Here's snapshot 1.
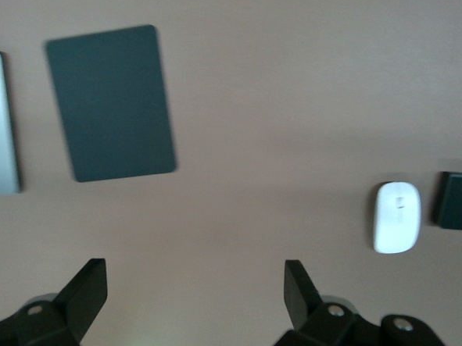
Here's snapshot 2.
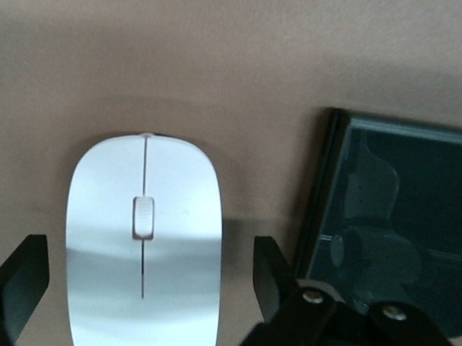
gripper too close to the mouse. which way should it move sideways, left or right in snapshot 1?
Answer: left
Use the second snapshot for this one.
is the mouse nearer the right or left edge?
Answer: left
